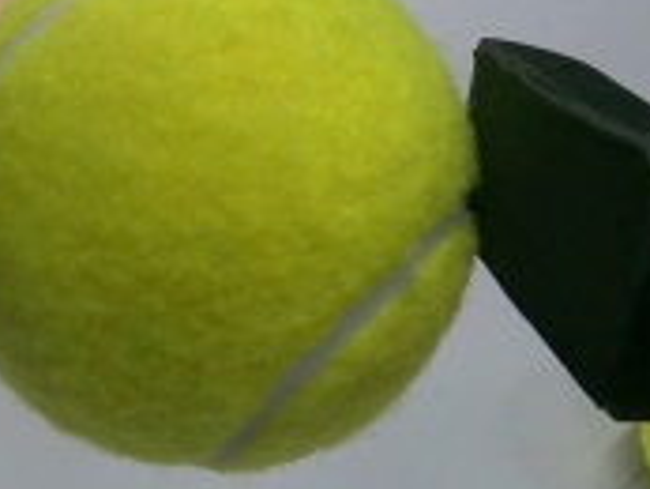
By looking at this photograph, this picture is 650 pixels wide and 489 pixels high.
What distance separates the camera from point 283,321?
0.299ft

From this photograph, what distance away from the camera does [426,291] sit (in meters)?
0.101

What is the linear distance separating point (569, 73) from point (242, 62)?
0.134ft

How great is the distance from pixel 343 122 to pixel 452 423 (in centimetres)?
21.6

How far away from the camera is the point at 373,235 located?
93 millimetres

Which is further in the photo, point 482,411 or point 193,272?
point 482,411

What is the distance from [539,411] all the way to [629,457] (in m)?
0.030

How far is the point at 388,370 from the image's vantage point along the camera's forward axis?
0.331ft

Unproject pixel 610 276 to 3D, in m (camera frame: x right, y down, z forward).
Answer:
(0.028, 0.003, 0.091)

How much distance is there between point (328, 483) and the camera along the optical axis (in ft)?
0.879

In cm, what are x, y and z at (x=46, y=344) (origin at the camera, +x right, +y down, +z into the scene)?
(-3.2, 1.2, 9.2)

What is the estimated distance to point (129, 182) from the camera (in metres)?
0.085

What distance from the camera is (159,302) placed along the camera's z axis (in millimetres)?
88

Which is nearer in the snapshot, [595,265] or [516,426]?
[595,265]

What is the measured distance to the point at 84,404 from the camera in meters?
0.095

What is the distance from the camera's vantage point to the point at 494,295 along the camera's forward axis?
325 mm

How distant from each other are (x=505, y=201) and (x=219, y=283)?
1.55 inches

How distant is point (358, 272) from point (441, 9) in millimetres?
352

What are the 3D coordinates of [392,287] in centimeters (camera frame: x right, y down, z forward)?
(0.7, 0.5, 9.7)

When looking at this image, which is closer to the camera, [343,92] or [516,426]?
[343,92]

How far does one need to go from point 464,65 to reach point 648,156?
0.322m
